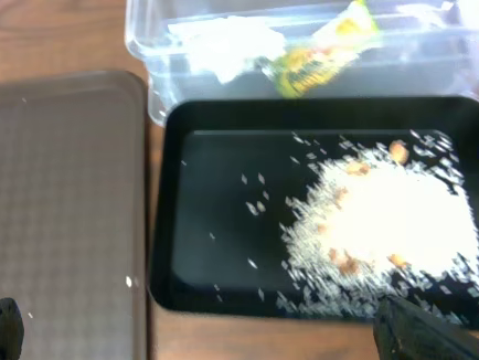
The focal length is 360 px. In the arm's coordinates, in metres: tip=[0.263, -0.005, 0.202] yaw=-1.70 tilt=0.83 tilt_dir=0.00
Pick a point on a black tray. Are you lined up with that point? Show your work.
Black tray: at (230, 141)
Spot straight below the gripper: (228, 341)
Offset right in the picture: about 0.008 m
Offset up in the picture: about 0.182 m
Picture right, in the arm's axes = (cos(yaw), sin(yaw)) = (cos(-1.70), sin(-1.70)) = (-0.129, -0.992)
Picture up, in the arm's axes = (-sin(yaw), cos(yaw)) = (0.992, -0.129)
Move = offset right * picture right + offset up * picture up = 0.008 * (-0.129, -0.992) + 0.182 * (0.992, -0.129) = (0.180, -0.031) m
Goal = tip + move = (0.263, -0.005) + (0.180, -0.031) = (0.443, -0.036) m
Length of the move = sqrt(0.180^2 + (-0.031)^2) = 0.183 m
Lined up (within 0.02 m)? 0.183 >= 0.02, so no
